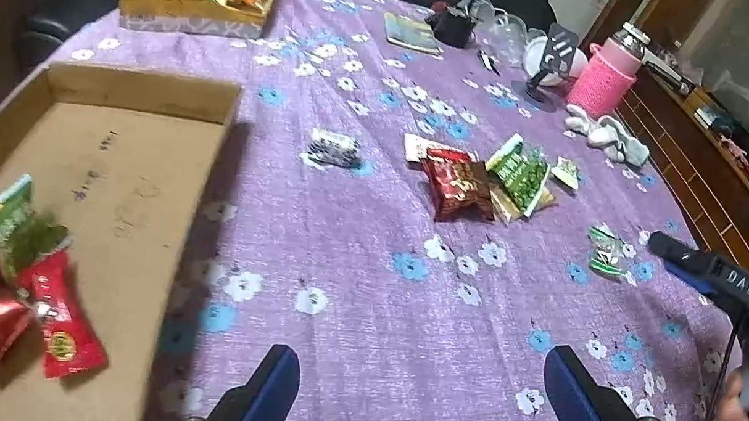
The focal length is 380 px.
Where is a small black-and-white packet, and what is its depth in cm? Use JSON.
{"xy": [334, 148], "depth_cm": 26.6}
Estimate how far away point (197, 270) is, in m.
0.185
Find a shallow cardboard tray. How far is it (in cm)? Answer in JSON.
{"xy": [143, 90], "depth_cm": 21.8}
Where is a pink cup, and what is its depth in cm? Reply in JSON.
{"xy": [603, 77], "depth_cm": 49.8}
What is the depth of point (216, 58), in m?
0.302
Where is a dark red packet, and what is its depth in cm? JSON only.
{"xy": [458, 188], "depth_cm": 28.0}
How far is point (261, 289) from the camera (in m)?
0.196
